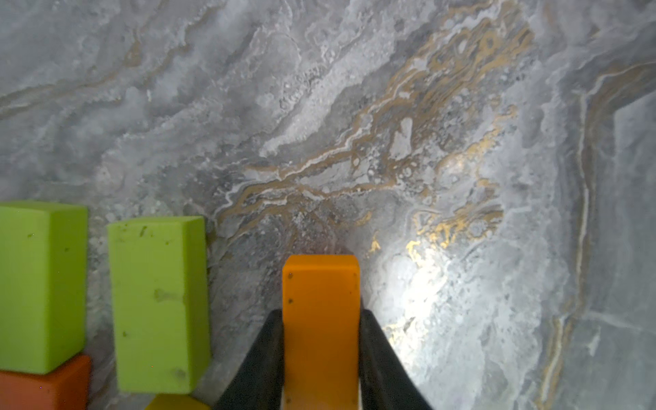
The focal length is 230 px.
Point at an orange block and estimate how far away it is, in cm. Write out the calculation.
Position in the image: (321, 284)
Opposite edges: (284, 332), (359, 332)
Apparent size = 359 - 284 = 75 px
True size ≈ 2.6 cm
Distance = focal length · true size / apparent size = 230 · 2.6 / 75 = 8.0 cm
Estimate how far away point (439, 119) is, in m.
0.089
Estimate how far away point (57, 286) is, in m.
0.086
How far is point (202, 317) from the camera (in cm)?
9.1
